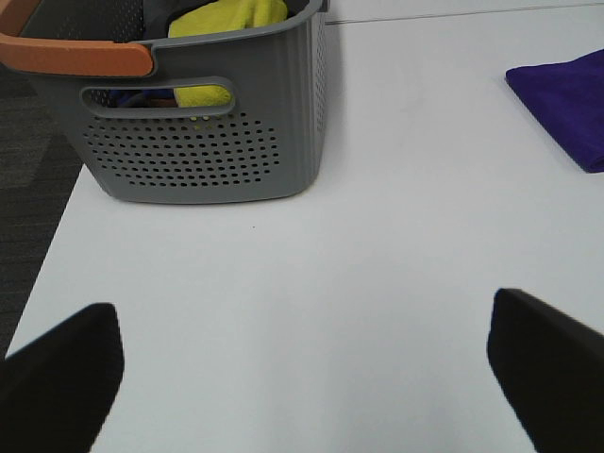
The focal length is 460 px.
- farther from viewpoint the yellow cloth seen at [226, 23] vs the spot at pixel [182, 383]: The yellow cloth seen at [226, 23]
- camera-to-spot at pixel [135, 232] distance: 42.6 cm
- additional distance the spot at pixel [477, 58] beyond the spot at pixel [486, 192]: 13.1 cm
